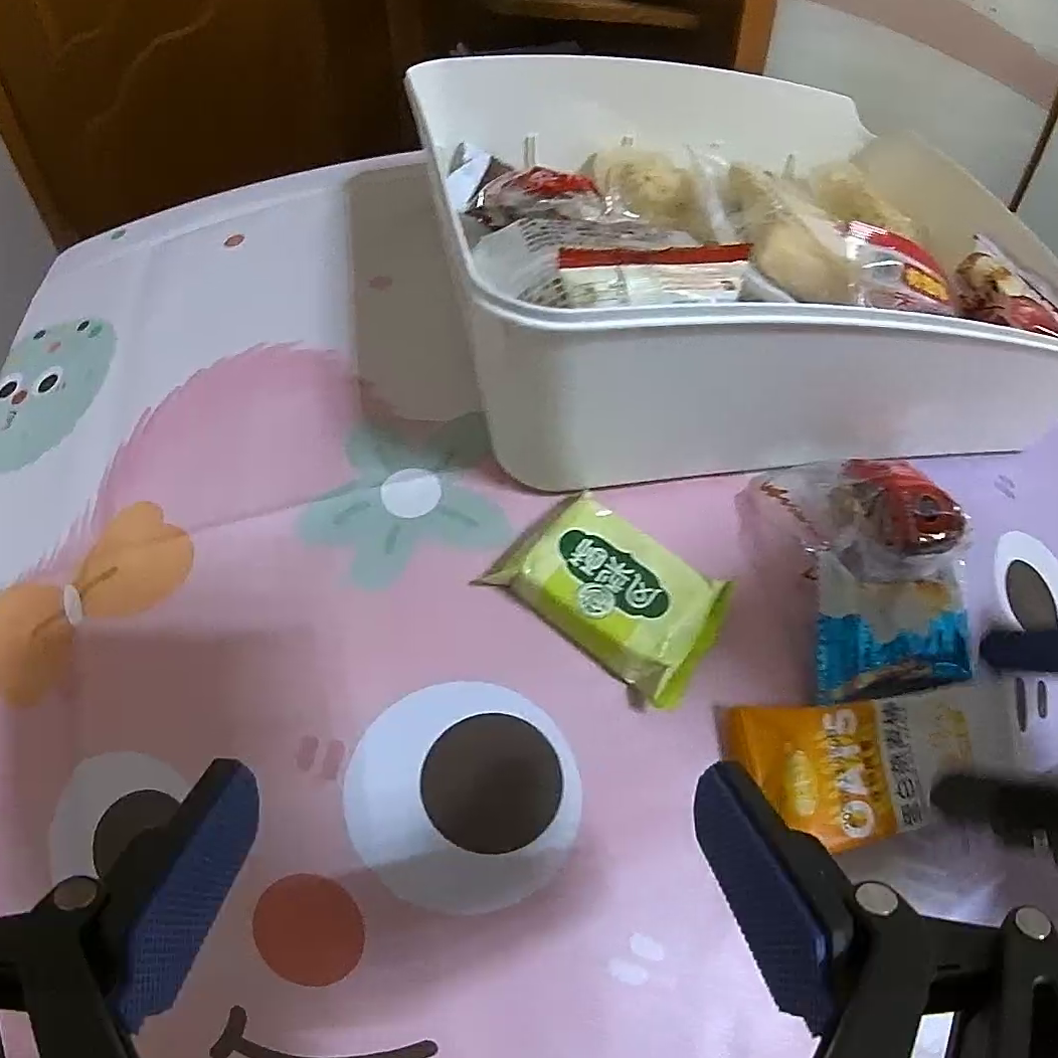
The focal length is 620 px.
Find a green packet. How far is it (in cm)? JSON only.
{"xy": [609, 586], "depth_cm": 18.0}
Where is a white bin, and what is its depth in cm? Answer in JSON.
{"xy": [621, 395], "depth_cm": 16.0}
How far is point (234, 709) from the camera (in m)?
0.18
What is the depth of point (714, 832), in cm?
10.0
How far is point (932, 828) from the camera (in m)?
0.15
